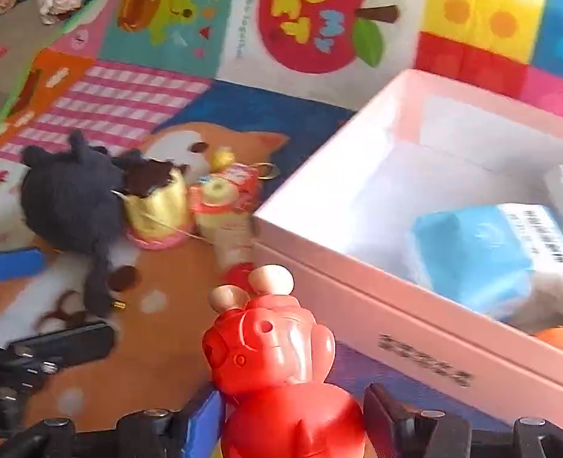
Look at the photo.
The z-distance from the camera to the surface at [403, 76] is 313 mm.
The z-distance from the camera to the box at [415, 312] is 185 mm.
The z-distance from the camera to the surface at [433, 378] is 206 mm.
The z-distance from the camera to the surface at [344, 417] is 115 mm.
The z-distance from the camera to the surface at [518, 97] is 338 mm.
